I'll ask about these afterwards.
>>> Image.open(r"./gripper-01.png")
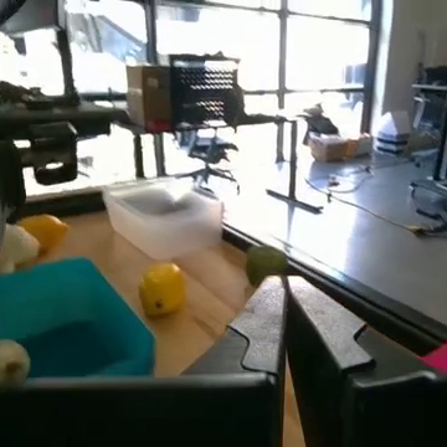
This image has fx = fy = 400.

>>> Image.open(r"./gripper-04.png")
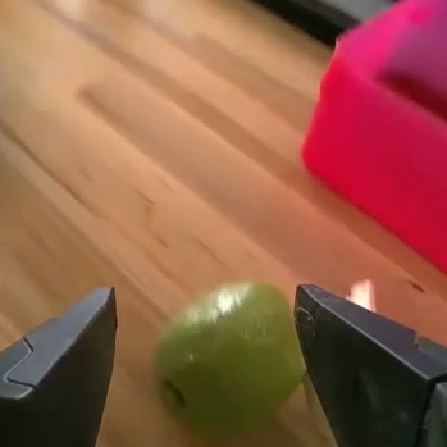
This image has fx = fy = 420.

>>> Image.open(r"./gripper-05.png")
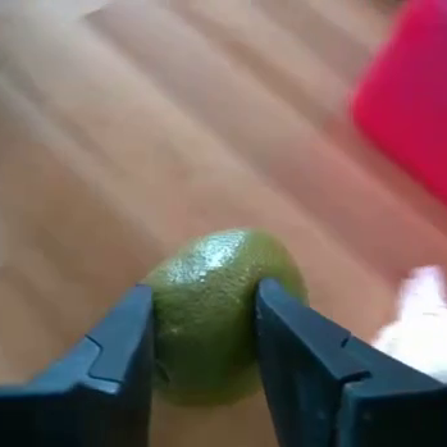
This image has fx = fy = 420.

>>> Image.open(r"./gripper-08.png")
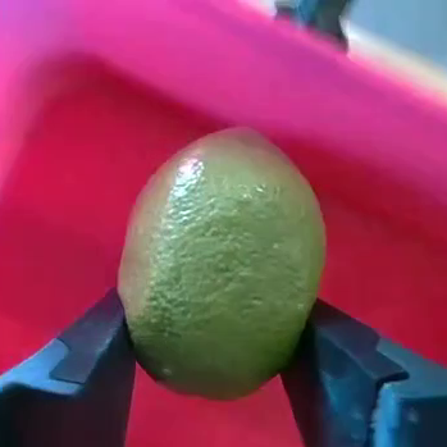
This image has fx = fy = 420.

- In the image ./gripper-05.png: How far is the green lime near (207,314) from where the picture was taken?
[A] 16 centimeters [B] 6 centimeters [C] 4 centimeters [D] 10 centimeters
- [D] 10 centimeters
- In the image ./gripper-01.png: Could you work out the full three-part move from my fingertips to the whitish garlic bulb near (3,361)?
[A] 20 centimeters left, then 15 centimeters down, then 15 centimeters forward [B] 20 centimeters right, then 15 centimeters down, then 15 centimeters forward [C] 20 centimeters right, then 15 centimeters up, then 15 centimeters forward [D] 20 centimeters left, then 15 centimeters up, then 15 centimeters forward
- [A] 20 centimeters left, then 15 centimeters down, then 15 centimeters forward
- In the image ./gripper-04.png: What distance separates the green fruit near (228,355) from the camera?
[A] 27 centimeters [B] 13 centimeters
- [B] 13 centimeters
